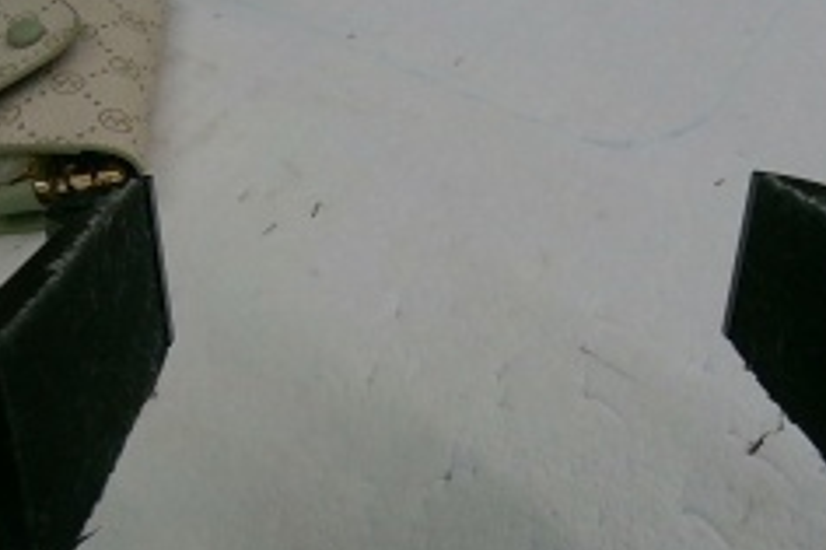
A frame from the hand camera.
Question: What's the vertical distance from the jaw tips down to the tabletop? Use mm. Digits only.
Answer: 51

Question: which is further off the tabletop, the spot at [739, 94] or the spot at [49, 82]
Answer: spot at [49, 82]

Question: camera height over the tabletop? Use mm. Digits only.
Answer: 141

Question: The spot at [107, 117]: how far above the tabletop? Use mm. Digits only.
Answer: 21

